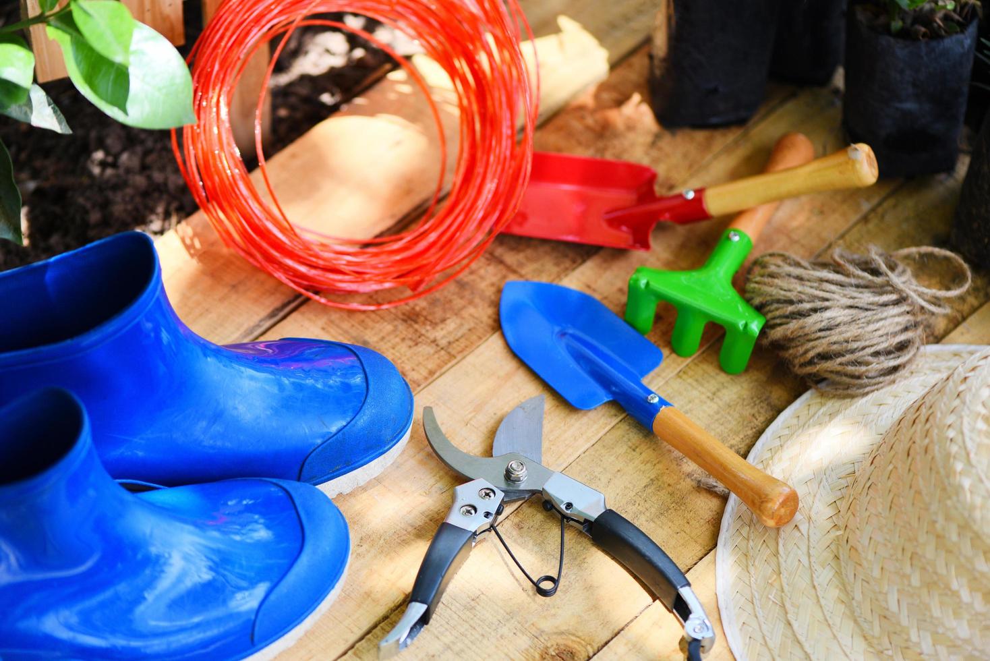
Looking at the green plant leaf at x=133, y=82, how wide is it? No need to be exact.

Something like 42 millimeters.

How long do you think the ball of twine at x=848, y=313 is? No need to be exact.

It measures roughly 116 millimeters.

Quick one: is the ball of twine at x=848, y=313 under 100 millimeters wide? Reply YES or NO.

YES

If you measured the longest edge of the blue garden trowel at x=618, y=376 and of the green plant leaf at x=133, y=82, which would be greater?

The bigger one is the blue garden trowel.

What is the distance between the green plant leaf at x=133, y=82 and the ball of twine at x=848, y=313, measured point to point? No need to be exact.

Approximately 396 millimeters.

